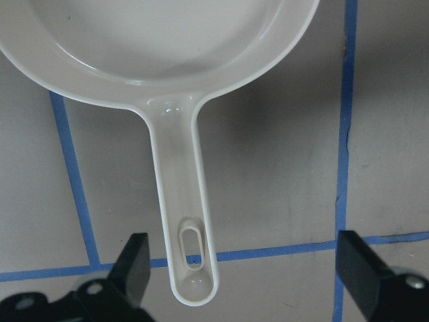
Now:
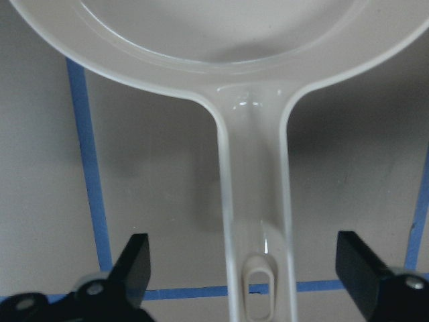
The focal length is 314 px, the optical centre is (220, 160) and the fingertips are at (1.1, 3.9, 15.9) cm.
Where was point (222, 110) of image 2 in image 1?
[151, 116]
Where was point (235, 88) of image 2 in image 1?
[160, 99]
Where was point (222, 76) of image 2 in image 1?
[154, 90]
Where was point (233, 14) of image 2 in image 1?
[170, 42]
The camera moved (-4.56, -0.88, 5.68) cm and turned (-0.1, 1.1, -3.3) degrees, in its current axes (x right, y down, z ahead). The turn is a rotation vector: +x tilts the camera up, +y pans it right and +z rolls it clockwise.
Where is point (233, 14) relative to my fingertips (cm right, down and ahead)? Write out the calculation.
In image 1: (170, 42)
Lens distortion: small
With the camera's turn undone = (170, 42) rotated by (0.1, -1.1, 3.3) degrees = (171, 38)
Parallax in x = 171 - 233 = -62 px
Pixels from centre = 171 - 220 = -49 px
Depth = (focal length * move right - pixels from centre * move ahead) / parallax = (314 * (-4.56) - (-49) * 5.68) / (-62) = (-1431.84 - (-278.32)) / (-62) = -1153.52 / (-62) = 18.6 cm
Right of the camera = (x - centre x) * depth / focal length = (233 - 220) * 18.6 / 314 = 0.8 cm
Down from the camera = (y - centre y) * depth / focal length = (14 - 160) * 18.6 / 314 = -8.6 cm
Offset = (right, down, depth) - fingertips = (0.8, -8.6, 18.6) - (1.1, 3.9, 15.9) = (-0.3, -12.5, 2.7) cm
Between the fingers? no
